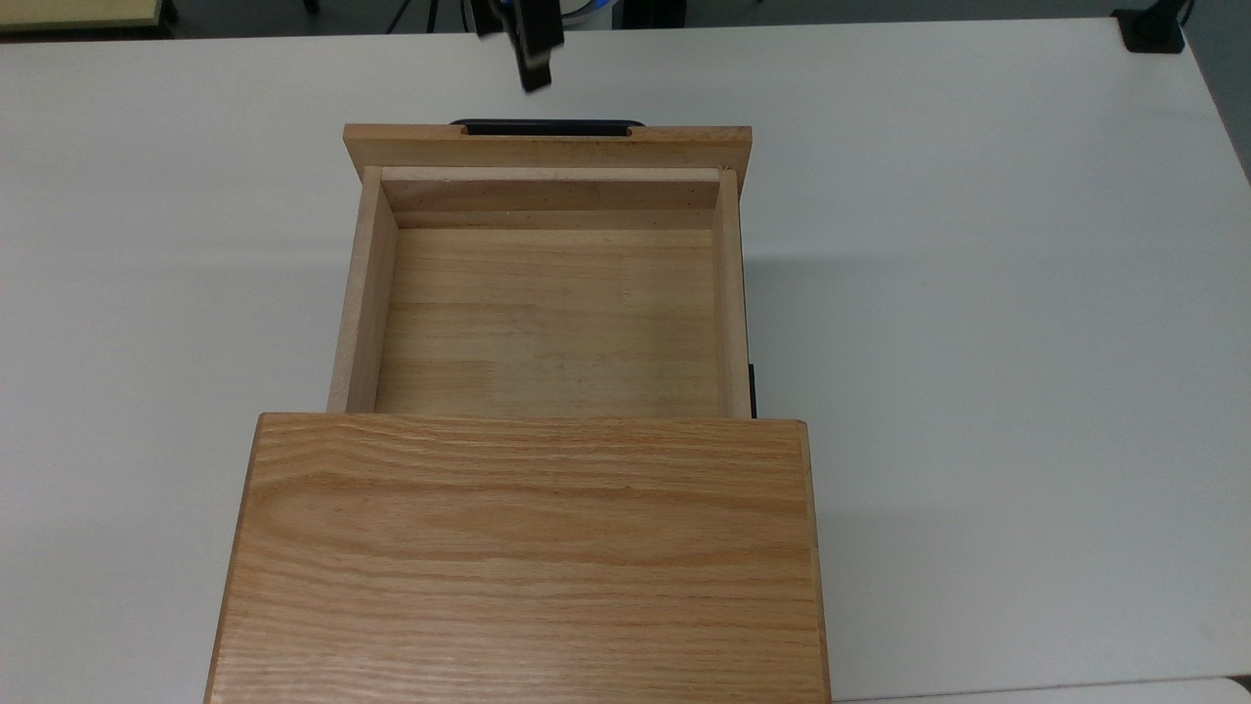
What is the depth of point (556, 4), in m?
0.554
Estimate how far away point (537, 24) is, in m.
0.582
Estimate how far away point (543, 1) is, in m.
0.547
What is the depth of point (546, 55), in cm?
59.9
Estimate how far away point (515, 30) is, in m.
0.578
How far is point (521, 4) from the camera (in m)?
0.542
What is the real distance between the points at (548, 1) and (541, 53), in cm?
5.1
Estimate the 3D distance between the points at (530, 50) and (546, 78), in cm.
4.7
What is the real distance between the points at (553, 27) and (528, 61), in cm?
3.9
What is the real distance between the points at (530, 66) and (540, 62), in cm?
0.8
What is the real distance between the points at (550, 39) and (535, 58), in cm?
2.8
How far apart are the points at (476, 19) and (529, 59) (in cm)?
8.9
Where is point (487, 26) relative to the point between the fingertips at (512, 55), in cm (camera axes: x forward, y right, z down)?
1.5, -2.1, -2.7
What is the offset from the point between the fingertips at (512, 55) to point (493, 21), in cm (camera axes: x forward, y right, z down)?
1.4, -1.7, -3.1
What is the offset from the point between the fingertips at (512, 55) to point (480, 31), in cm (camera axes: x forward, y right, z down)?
1.5, -2.6, -2.3
